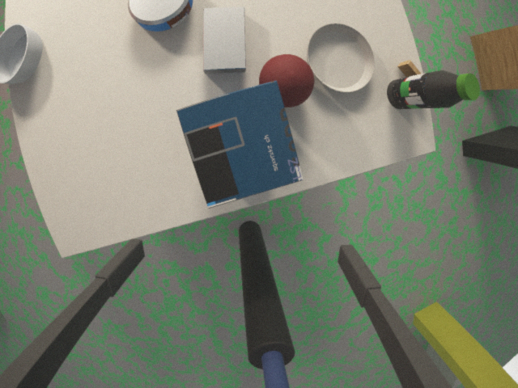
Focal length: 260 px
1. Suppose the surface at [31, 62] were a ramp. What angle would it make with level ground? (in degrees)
84
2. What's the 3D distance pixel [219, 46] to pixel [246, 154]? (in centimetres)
19
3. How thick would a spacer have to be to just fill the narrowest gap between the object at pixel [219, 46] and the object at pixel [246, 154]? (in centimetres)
4
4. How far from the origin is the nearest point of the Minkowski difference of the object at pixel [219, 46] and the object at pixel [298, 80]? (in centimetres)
2
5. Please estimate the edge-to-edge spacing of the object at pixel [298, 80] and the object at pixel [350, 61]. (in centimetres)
1
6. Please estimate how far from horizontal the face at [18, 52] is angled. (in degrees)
0
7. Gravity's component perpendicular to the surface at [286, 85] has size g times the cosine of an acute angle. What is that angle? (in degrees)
23
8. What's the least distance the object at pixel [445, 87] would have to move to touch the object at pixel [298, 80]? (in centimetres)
13
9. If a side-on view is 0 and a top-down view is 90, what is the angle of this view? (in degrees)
74
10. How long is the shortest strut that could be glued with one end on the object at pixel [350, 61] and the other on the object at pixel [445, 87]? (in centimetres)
4
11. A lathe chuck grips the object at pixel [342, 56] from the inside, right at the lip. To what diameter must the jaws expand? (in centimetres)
10
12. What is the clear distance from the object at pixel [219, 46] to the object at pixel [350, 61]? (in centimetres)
8
